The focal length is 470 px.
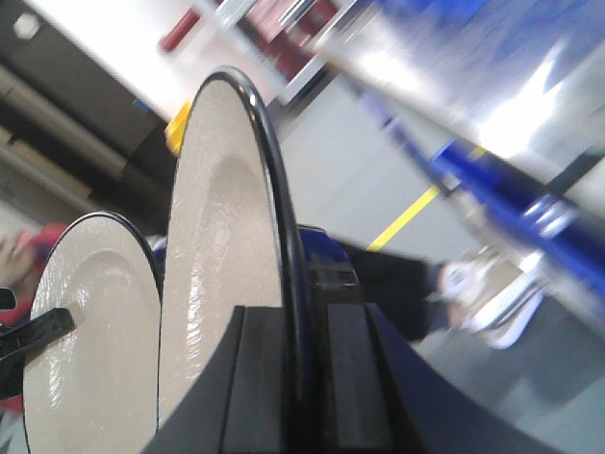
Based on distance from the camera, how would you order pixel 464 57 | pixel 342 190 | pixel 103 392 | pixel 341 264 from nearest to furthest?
pixel 341 264 → pixel 103 392 → pixel 464 57 → pixel 342 190

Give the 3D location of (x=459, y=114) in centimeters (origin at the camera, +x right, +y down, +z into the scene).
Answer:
(15.2, -10.9, 45.8)

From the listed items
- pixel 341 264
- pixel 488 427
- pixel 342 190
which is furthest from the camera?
pixel 342 190

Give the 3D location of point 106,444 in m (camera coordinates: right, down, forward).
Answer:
(-0.137, 0.153, 0.340)

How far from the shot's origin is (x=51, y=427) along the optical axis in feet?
1.273

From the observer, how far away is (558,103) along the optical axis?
1.222 ft

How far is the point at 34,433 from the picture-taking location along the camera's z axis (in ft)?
1.286

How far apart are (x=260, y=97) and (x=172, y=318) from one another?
0.559 ft

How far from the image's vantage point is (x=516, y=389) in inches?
44.07

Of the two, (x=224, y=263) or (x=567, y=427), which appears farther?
(x=567, y=427)

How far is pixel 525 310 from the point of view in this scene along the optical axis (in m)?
1.155

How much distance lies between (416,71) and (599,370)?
0.856m

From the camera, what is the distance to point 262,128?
0.405 feet

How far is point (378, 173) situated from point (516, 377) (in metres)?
1.060

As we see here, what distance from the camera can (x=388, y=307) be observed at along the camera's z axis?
3.786 feet

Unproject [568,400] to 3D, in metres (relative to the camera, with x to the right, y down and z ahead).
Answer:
(0.583, 0.380, 1.060)

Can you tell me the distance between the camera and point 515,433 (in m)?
0.068

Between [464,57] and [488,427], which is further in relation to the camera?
[464,57]

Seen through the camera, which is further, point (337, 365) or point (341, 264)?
point (341, 264)

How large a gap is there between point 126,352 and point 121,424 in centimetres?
4.8

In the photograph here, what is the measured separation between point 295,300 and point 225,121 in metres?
0.121

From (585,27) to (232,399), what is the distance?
0.457 m

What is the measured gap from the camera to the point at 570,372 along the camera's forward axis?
3.516 feet
